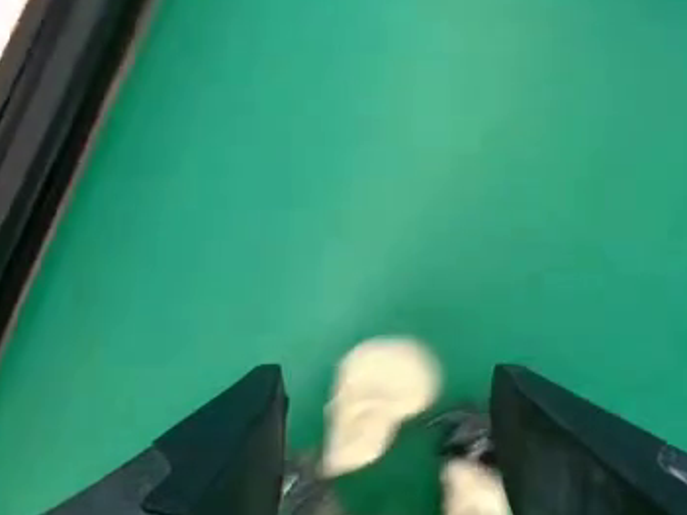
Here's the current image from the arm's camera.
**Question:** Distance between pixel [458, 378] and pixel [2, 185] please
Answer in centimetres.
**Answer:** 10.8 centimetres

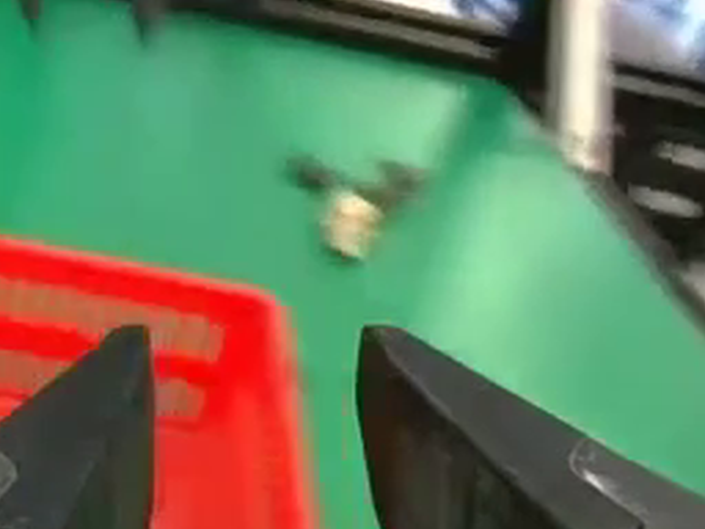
**Question:** Distance between pixel [430, 161] and pixel [585, 486] please
Answer in centimetres.
**Answer:** 48.5 centimetres

